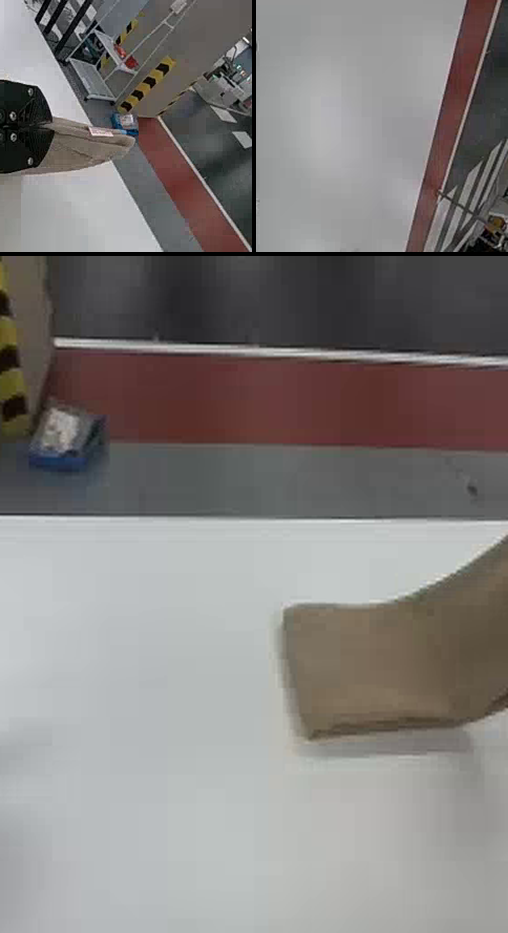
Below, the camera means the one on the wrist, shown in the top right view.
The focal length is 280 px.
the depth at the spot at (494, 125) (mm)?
I'd say 4418 millimetres.
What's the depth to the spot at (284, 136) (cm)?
About 25.6 centimetres.
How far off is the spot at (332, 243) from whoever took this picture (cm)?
Roughly 41.6 centimetres.
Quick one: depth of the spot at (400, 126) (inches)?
About 16.5 inches from the camera.
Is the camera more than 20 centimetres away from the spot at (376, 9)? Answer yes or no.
yes
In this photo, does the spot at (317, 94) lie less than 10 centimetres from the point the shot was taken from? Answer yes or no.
no
